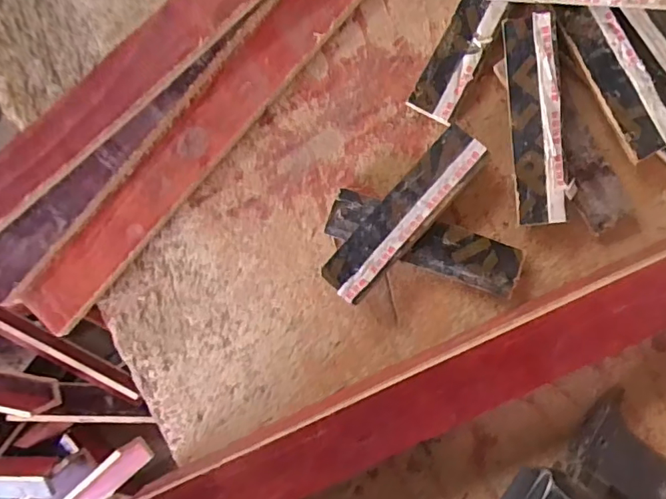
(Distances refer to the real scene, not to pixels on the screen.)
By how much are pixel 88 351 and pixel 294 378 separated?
756mm

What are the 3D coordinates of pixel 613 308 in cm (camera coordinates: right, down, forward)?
(20.1, 4.2, 34.0)

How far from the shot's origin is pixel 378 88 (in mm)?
447

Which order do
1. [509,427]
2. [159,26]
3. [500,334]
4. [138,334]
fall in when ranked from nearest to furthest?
[500,334]
[509,427]
[159,26]
[138,334]

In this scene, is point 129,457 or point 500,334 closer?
point 500,334

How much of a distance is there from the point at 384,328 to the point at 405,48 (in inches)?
9.45

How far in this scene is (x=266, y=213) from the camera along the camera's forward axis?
47.4cm

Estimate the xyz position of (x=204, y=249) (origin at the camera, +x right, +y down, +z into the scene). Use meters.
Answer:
(-0.107, 0.000, 0.488)

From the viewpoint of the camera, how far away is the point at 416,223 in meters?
0.41

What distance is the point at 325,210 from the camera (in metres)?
0.46

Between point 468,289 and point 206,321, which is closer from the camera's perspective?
point 468,289

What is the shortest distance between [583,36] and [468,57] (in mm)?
92

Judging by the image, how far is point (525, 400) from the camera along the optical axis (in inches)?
16.21

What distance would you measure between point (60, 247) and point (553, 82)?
0.43 m

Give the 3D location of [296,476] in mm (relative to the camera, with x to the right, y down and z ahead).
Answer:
(-24, 172, 406)

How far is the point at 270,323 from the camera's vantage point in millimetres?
472

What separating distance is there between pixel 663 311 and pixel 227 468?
0.35 m

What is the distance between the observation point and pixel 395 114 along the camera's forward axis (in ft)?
1.45

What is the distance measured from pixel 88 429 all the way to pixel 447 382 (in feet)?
3.29

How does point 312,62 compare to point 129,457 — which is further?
point 129,457

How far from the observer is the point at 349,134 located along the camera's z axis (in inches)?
17.84

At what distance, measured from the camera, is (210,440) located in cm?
48.8

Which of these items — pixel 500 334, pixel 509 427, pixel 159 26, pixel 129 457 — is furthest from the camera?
pixel 129 457
